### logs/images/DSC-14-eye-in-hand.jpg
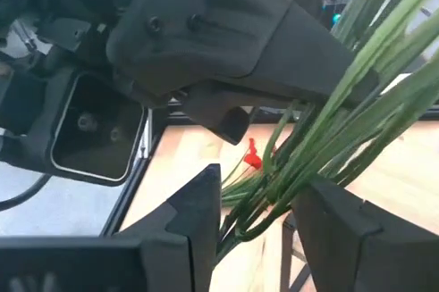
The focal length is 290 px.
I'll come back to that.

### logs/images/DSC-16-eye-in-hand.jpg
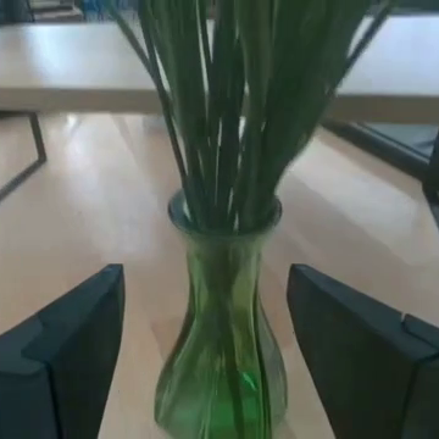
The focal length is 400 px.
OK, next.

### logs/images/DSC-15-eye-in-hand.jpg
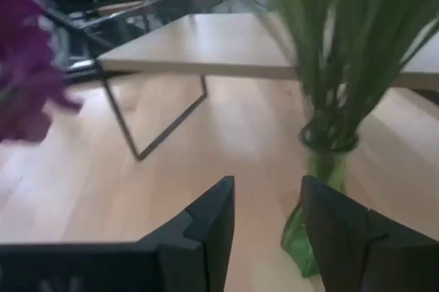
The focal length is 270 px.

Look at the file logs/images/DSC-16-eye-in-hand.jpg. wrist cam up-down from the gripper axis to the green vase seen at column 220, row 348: down 2 inches
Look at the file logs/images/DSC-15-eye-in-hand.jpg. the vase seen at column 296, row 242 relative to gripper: right 1 inch, then down 4 inches, then forward 4 inches
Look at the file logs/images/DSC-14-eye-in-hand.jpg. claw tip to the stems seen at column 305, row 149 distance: 1 inch
